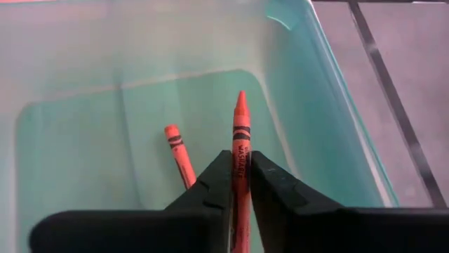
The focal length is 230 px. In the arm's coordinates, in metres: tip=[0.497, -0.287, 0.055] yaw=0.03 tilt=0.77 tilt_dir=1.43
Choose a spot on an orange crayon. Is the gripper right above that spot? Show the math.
Orange crayon: pixel (240, 152)
Where the gripper would land: (227, 178)
Gap right in the image ≈ -0.005 m (measured parallel to the ground, though from here the point appears right of the landing spot)
Gap up in the image ≈ 0.002 m
Image right, in the arm's axes = (cos(yaw), sin(yaw)) = (cos(0.03), sin(0.03)) = (1.000, 0.030)
Image up, in the arm's axes = (-sin(yaw), cos(yaw)) = (-0.030, 1.000)
Move = gap right × image right + gap up × image up = -0.005 × (1.000, 0.030) + 0.002 × (-0.030, 1.000) = (-0.005, 0.002) m
Target = tip + move = (0.497, -0.287) + (-0.005, 0.002) = (0.492, -0.285) m
Distance to move = √((-0.005)² + 0.002²) = 0.005 m
Lined up (within 0.02 m)? 0.005 < 0.02, so yes
